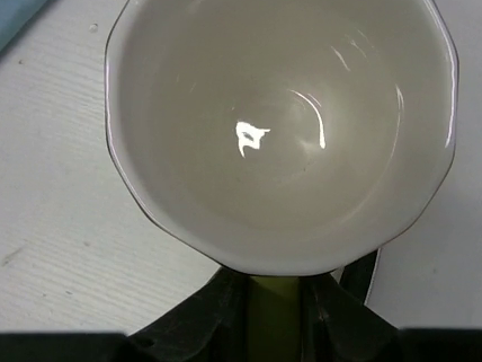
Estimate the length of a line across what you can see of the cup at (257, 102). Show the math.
True size ~ 8.1 cm
Edges: (106, 102), (455, 102)
Size in pixels = 455 - 106 = 349 px
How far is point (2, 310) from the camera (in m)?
0.213
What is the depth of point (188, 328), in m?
0.081
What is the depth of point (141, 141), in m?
0.104
